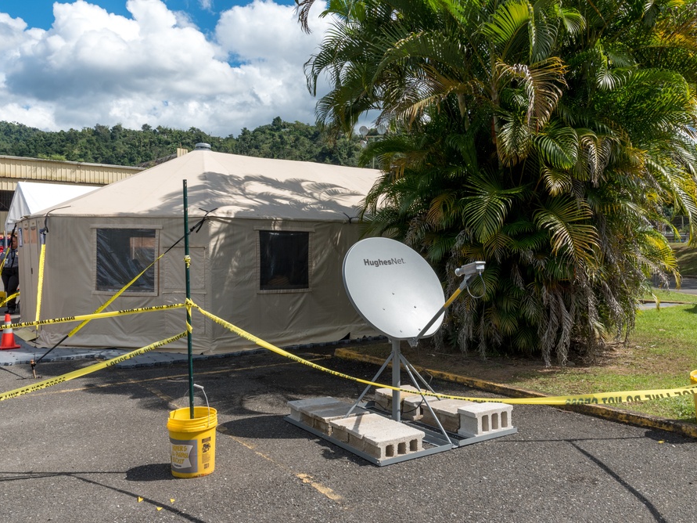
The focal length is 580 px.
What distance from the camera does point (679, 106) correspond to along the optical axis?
8.07 meters

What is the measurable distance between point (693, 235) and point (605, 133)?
7.09 feet

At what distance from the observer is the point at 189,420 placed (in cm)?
478

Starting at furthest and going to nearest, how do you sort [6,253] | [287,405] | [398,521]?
1. [6,253]
2. [287,405]
3. [398,521]

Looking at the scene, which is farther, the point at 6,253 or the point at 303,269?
the point at 6,253

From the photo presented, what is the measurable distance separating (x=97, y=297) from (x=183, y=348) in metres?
1.89

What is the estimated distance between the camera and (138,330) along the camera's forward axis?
10.5 meters

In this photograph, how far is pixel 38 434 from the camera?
603 centimetres

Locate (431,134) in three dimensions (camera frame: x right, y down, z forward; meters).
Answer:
(1.35, -2.08, 9.44)

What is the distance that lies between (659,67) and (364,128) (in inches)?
209

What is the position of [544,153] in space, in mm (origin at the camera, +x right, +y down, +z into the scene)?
(2662, -1464, 7858)

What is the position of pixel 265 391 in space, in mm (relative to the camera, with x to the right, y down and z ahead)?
(-1129, 1762, 7860)

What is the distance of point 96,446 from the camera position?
5654mm

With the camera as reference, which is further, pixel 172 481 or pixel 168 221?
pixel 168 221

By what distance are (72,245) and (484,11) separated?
819cm

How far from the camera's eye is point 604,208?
8.51m

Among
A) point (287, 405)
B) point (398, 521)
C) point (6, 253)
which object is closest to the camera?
point (398, 521)

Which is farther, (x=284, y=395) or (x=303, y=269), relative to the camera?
(x=303, y=269)

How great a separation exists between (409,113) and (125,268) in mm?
5925

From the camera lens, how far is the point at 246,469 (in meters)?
5.05

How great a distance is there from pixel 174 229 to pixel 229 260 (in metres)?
1.12

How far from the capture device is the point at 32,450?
5564mm

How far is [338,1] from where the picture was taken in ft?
32.9
